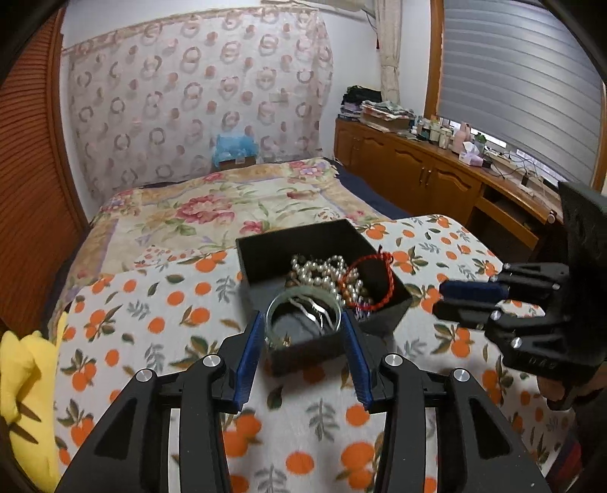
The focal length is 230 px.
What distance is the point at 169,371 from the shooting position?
17.1cm

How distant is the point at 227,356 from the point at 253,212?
0.899 m

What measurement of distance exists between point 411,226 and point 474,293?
24.5 cm

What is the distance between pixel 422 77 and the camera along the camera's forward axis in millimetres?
1322

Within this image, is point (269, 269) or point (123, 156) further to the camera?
point (123, 156)

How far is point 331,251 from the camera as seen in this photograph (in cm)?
28.0

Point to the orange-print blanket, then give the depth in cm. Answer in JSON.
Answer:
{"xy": [152, 303], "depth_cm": 22.6}

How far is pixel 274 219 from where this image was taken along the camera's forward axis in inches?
35.13

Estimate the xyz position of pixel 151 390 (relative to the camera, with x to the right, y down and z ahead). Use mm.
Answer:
(-52, 45, 58)

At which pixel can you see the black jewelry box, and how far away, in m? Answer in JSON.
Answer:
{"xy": [323, 265], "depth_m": 0.254}

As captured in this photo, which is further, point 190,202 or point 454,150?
point 454,150

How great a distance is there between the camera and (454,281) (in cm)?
15.4

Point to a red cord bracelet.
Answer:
[366, 282]

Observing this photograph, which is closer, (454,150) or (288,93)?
(454,150)

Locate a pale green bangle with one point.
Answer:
[304,314]

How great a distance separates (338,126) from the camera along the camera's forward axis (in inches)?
78.32

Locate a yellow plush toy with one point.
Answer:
[27,379]

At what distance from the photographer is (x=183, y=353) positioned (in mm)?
188

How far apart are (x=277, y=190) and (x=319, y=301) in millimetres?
970

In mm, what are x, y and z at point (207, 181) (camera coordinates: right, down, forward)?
(-533, -428, 1170)

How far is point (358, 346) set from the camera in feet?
0.301

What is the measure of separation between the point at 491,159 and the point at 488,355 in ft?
5.261
